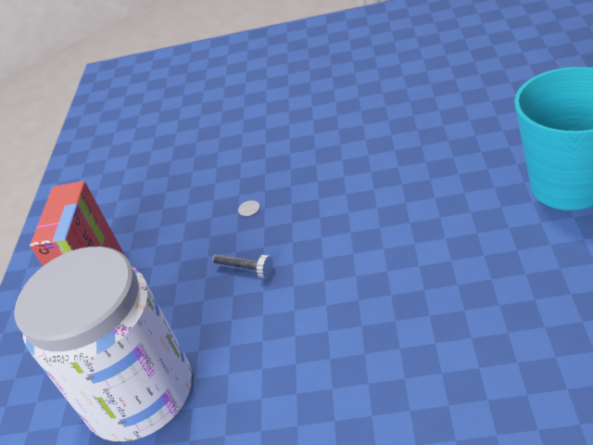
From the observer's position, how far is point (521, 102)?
1.765 ft

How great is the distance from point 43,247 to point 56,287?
98 mm

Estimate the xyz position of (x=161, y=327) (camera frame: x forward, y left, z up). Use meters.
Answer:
(0.460, 0.089, -0.069)

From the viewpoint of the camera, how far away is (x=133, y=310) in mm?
432

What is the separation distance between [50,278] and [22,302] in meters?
0.022

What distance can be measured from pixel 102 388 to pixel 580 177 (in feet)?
1.221

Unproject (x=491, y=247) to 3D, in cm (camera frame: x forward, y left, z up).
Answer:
(54.3, -15.2, -2.0)

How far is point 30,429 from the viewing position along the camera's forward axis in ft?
1.672

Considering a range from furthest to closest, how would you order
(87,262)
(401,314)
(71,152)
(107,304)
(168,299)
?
(71,152) → (168,299) → (401,314) → (87,262) → (107,304)

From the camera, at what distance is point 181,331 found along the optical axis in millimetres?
548

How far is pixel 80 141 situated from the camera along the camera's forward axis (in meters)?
0.787

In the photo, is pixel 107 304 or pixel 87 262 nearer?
pixel 107 304

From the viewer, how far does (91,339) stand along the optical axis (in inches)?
16.24

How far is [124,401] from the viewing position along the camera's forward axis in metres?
0.450

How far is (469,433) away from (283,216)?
26.0 cm

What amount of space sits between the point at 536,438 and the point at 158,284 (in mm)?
322

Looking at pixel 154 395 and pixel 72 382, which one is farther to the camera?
pixel 154 395

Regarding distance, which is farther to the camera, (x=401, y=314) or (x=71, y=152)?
(x=71, y=152)

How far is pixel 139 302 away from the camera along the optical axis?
43.7 centimetres

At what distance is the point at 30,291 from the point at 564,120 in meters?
0.428

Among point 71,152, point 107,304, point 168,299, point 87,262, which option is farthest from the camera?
point 71,152

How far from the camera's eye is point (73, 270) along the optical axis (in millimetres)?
446

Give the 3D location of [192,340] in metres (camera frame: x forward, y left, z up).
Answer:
(0.539, 0.081, -0.091)
